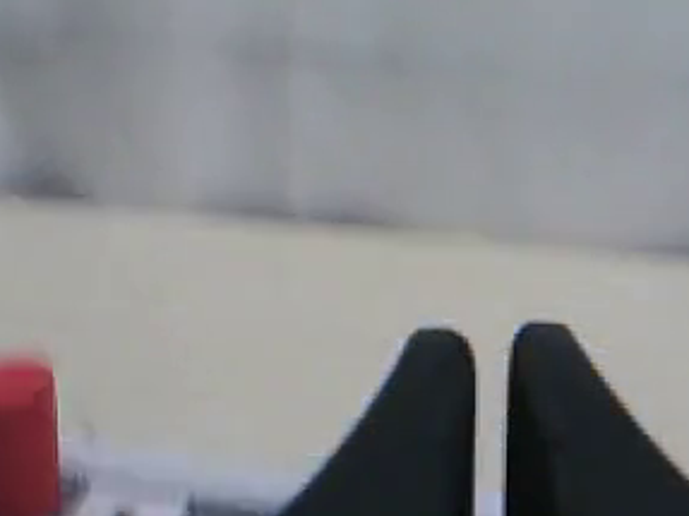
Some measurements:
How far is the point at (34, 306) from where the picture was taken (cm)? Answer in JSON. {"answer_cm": 66.9}
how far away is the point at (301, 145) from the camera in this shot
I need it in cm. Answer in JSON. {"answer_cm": 74.7}
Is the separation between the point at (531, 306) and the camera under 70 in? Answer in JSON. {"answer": true}
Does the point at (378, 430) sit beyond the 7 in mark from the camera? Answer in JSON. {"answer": false}
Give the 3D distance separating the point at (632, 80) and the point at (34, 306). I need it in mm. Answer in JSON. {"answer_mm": 363}
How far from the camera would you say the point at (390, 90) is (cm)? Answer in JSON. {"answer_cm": 72.0}
